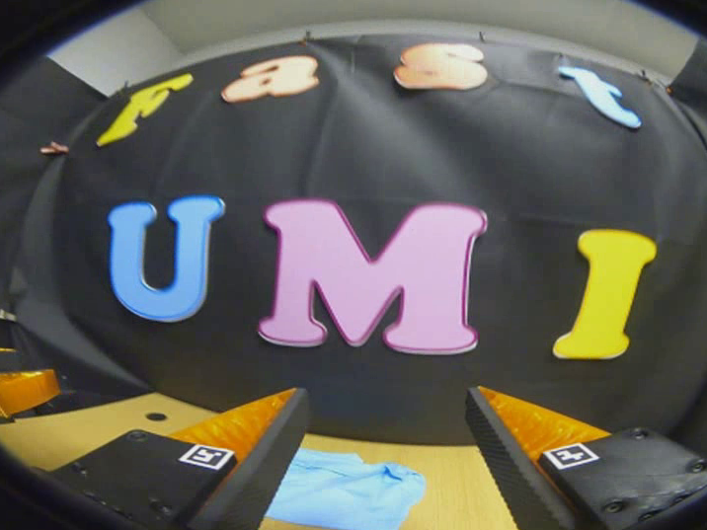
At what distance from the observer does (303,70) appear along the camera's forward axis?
0.466m

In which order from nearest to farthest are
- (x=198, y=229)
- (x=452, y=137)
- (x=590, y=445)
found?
(x=590, y=445) < (x=452, y=137) < (x=198, y=229)

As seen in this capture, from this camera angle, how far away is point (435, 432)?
1.595 feet

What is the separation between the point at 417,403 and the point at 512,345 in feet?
0.682

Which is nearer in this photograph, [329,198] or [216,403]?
[329,198]

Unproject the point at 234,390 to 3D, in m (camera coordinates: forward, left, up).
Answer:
(0.540, 0.261, -0.292)

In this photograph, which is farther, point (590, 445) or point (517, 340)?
point (517, 340)

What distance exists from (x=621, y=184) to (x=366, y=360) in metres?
0.616

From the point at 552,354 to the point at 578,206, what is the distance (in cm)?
30.4

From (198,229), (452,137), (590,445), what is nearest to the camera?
(590,445)

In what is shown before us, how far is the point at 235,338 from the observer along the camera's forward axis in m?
0.514

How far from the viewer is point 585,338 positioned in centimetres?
40.2

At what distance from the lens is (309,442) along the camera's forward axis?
0.551m

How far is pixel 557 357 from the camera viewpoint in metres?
0.420

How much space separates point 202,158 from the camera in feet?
1.666

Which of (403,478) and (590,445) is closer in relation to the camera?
(590,445)

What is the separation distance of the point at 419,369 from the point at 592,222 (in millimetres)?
428

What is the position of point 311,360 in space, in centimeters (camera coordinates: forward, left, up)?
(49.3, 7.6, -18.6)

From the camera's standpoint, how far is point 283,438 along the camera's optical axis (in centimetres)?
9.8

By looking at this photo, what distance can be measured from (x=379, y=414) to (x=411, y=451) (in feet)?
0.520

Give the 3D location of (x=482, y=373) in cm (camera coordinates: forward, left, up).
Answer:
(44.9, -21.9, -21.1)

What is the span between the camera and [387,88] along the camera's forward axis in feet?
1.449
